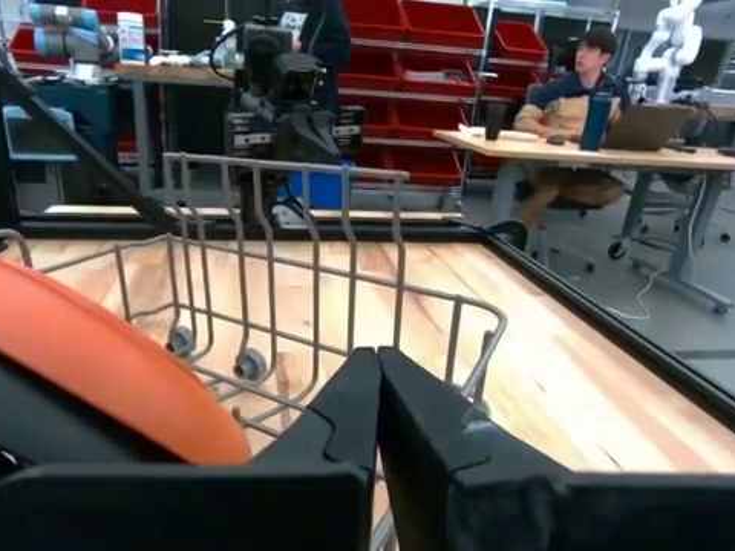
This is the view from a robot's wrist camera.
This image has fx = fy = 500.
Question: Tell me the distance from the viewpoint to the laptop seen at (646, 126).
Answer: It's about 100 in away.

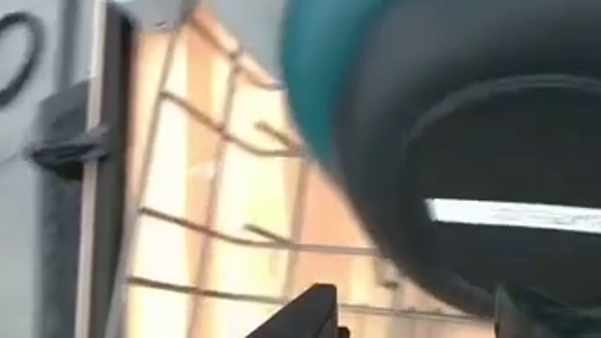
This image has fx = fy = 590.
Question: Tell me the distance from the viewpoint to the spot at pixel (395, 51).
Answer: It's about 8 in away.

